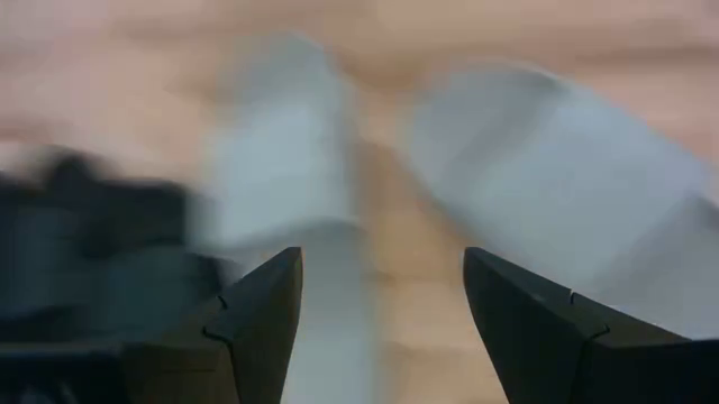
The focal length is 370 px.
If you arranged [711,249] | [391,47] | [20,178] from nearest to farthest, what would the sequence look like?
[711,249] < [391,47] < [20,178]

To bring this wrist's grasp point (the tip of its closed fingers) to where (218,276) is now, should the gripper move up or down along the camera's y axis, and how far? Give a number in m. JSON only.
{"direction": "down", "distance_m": 0.033}

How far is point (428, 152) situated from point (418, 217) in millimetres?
45

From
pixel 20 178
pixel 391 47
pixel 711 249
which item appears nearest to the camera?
pixel 711 249

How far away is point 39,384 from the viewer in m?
0.035

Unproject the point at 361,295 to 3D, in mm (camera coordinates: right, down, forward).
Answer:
(3, 67, 259)

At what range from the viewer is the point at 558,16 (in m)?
0.224

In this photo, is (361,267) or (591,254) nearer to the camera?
(591,254)

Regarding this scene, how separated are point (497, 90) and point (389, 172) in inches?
3.45

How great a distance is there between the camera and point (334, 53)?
0.270m

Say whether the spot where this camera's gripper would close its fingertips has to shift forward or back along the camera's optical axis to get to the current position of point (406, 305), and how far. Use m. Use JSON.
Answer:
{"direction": "forward", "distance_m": 0.140}

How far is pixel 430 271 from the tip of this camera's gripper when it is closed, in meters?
0.143

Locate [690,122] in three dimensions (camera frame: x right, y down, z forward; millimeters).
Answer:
(186, -44, 201)

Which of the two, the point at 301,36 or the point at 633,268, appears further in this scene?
the point at 301,36

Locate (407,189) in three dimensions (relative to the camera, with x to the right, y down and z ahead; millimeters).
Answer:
(34, -9, 251)

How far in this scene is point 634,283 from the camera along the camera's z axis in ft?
0.675

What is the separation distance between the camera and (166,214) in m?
0.283

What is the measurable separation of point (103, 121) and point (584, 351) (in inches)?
16.17

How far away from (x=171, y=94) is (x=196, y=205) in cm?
10.9

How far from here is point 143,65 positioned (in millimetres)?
330

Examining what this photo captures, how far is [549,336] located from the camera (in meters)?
0.069

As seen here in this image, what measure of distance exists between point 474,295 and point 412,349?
0.164m

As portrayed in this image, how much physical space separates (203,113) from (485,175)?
0.760 feet

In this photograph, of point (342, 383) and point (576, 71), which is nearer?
point (576, 71)

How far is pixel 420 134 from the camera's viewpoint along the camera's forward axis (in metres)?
0.249

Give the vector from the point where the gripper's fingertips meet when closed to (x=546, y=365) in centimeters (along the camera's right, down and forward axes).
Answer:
(2.6, 1.3, -3.9)

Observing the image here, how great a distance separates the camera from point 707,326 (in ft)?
0.636
